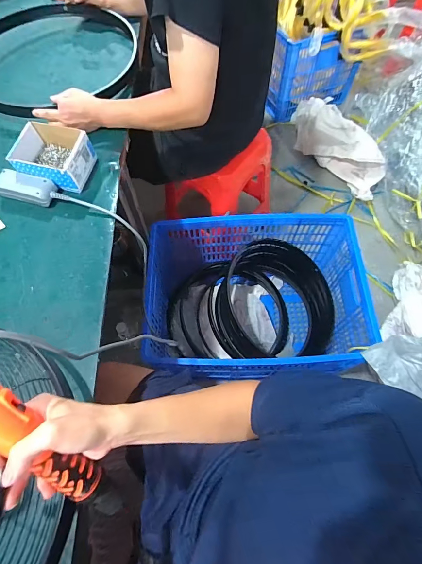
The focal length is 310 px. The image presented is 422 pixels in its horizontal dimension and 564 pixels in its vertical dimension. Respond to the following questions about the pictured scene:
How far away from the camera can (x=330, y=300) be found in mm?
1175

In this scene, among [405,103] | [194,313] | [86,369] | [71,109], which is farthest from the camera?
[405,103]

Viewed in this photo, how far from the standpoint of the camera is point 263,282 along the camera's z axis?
1304 millimetres

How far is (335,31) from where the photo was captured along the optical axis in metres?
1.49

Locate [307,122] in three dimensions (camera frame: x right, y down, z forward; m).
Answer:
(0.476, -0.788, 1.569)

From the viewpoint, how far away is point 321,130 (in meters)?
1.53

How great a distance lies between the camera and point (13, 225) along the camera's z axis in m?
0.62

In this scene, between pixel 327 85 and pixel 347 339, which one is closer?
pixel 347 339

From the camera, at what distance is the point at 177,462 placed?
0.54 metres

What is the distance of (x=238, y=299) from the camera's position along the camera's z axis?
1.24 metres

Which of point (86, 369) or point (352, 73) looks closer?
point (86, 369)

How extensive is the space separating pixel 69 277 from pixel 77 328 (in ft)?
0.34

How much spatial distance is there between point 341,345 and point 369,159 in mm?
1012

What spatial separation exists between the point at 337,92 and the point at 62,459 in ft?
6.63

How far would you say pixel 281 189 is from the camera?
166.1 cm

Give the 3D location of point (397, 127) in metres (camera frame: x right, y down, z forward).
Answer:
(0.838, -0.694, 1.439)

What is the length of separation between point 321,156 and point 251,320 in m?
0.95

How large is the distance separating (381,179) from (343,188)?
0.17 meters

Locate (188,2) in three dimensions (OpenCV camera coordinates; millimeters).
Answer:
(-39, -477, 540)

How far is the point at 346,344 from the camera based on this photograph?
1030 mm

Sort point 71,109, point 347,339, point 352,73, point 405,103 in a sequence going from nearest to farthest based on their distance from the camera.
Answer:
1. point 71,109
2. point 347,339
3. point 405,103
4. point 352,73

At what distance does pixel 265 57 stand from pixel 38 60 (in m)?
0.60

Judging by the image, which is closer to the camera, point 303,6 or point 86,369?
point 86,369
